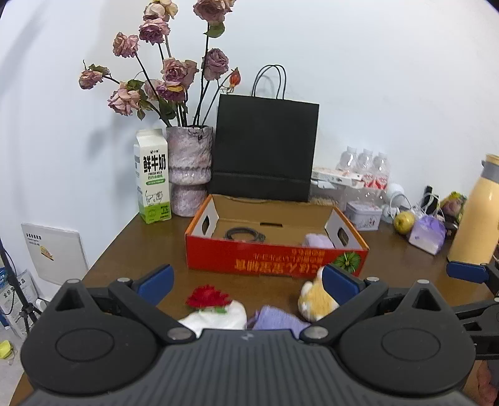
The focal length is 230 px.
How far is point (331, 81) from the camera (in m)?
0.60
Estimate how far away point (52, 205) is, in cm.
70.4
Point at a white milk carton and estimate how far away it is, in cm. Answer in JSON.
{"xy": [151, 146], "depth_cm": 50.4}
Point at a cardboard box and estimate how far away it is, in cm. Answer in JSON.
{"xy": [284, 223], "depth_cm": 60.5}
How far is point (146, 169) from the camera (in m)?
0.51
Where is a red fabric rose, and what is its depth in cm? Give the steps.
Location: (205, 296)
Edge pixels: (207, 284), (209, 307)
Span in pixels = √((209 − 207)² + (307 − 284)²) = 23 px
True span ≈ 3.1 cm
Distance = focal length × true span / span in pixels = 230 × 3.1 / 23 = 31.0 cm
